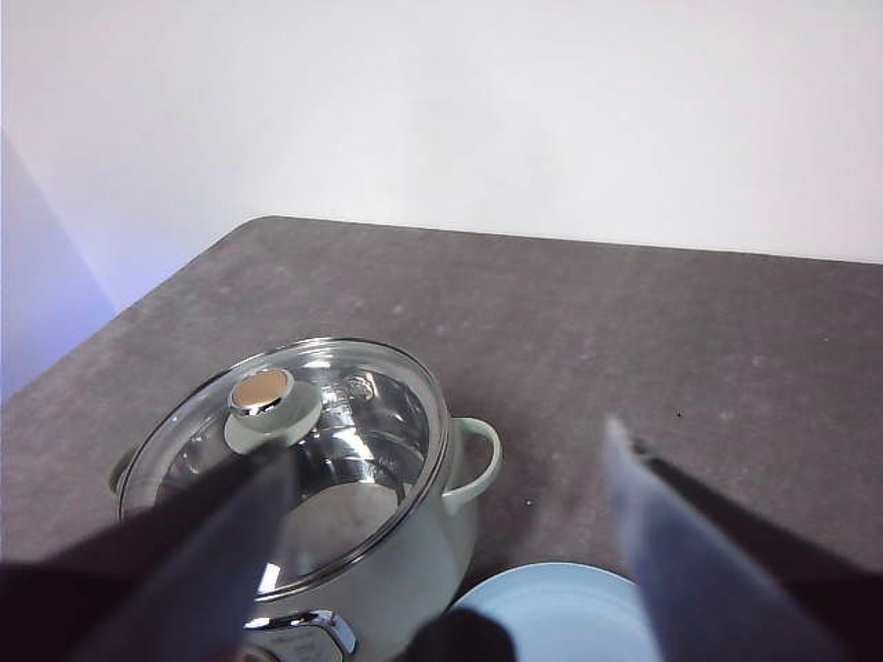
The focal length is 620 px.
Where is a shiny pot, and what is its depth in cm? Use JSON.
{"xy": [373, 555], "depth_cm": 37.6}
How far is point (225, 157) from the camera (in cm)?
107.0
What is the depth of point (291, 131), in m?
0.969
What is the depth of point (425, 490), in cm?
40.2
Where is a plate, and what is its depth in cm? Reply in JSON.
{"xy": [566, 613], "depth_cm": 45.0}
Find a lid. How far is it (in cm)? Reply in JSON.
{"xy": [360, 414], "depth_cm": 54.1}
